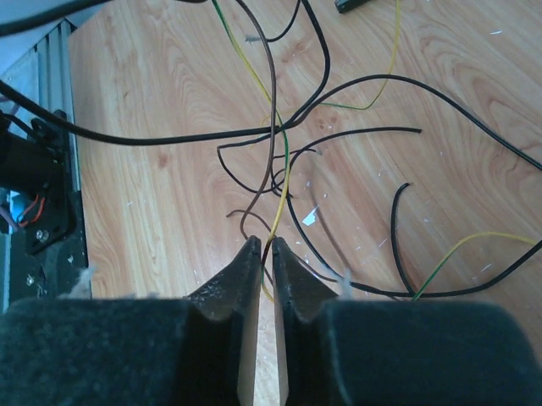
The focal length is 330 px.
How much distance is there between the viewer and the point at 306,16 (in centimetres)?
32.1

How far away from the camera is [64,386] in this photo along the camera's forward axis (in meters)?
0.029

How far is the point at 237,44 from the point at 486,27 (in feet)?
0.742

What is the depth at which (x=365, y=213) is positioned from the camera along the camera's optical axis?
0.771ft

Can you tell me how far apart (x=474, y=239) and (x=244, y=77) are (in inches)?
9.75

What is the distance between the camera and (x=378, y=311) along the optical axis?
1.34 inches

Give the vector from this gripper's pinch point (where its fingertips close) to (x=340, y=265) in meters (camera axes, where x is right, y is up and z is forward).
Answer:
(0.056, -0.026, 0.082)

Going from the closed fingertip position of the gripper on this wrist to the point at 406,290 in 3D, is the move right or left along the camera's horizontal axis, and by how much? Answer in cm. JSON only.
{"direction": "right", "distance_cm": 9.4}

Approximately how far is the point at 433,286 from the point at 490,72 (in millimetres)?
156

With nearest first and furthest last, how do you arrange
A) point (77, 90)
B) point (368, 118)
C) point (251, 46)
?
point (368, 118), point (251, 46), point (77, 90)

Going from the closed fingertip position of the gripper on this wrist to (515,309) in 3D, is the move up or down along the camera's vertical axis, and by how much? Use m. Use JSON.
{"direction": "down", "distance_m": 0.041}

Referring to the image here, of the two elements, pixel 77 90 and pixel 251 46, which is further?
pixel 77 90

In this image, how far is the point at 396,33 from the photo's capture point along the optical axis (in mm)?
272

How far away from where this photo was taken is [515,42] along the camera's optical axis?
0.230 m

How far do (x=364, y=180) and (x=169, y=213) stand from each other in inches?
7.12

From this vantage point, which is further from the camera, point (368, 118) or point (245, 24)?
point (245, 24)

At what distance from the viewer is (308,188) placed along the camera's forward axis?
0.260m

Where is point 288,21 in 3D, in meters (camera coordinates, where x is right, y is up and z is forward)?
(0.020, 0.181, 0.329)

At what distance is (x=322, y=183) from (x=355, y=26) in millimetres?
152

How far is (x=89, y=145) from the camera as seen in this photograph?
405mm

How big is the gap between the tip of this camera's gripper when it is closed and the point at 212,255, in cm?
13.7

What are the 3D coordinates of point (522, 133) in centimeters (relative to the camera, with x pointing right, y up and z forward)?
(16.3, 4.3, 20.9)

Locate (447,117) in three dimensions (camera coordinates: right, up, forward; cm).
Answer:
(12.7, 5.9, 23.2)

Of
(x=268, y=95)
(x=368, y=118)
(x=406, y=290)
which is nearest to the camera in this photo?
(x=406, y=290)

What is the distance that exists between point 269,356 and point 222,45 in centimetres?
31.4

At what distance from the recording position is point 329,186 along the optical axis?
0.831 feet

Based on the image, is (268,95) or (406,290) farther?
(268,95)
